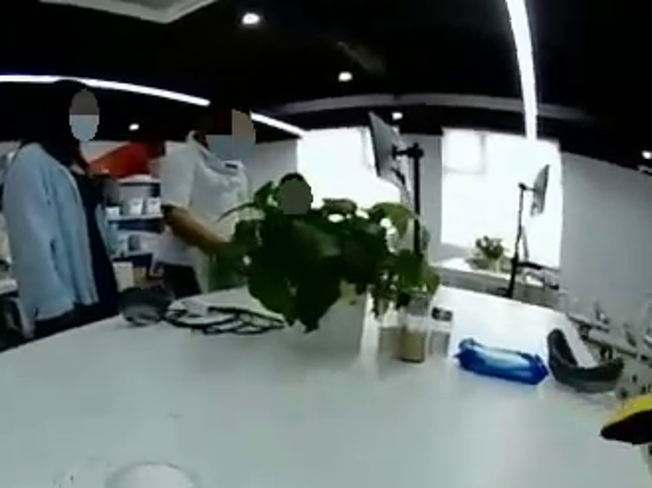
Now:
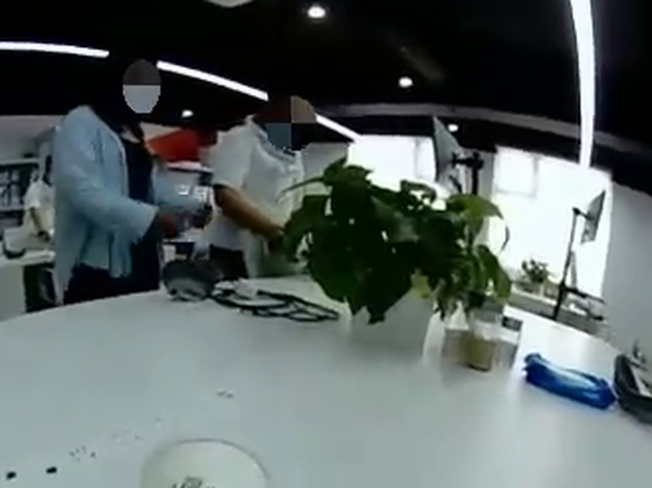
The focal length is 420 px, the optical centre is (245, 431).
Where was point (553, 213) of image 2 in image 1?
[501, 189]
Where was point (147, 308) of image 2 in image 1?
[107, 336]
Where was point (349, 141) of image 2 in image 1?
[297, 138]
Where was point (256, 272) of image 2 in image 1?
[208, 287]
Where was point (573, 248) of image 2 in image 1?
[523, 223]
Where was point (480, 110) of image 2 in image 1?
[423, 95]
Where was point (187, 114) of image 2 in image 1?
[134, 127]
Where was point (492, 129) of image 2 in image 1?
[437, 112]
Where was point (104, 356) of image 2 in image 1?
[71, 389]
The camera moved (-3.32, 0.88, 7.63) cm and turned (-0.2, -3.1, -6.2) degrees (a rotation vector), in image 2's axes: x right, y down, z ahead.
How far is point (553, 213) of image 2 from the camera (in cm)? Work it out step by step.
In image 1: (501, 189)
Lens distortion: too large to triangulate
Depth ~ 364.1 cm
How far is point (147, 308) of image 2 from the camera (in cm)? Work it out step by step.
In image 1: (107, 336)
Lens distortion: too large to triangulate
Depth ~ 81.2 cm
